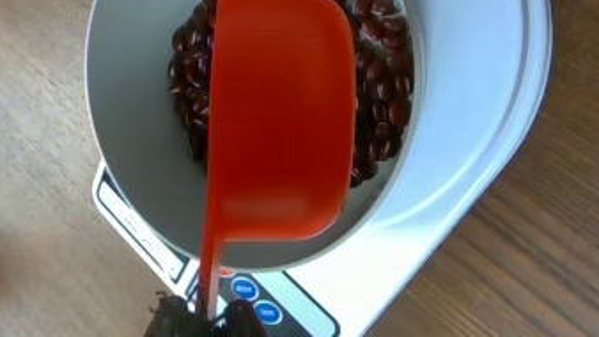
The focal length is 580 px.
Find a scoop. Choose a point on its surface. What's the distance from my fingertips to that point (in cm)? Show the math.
Where the fingertips would meet: at (215, 328), depth ≈ 9.5 cm
Scoop: at (282, 73), depth ≈ 10.0 cm
Ahead = object depth − fingertip depth = 10.0 − 9.5 = 0.5 cm
Right of the fingertips ≈ 1.2 cm
Down from the fingertips ≈ -4.2 cm
Straight-line distance = √(ahead² + right² + down²) = √(0.5² + 1.2² + (-4.2)²) = 4.4 cm
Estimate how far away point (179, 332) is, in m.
0.08
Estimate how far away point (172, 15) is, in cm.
22.1
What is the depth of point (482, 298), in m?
0.22
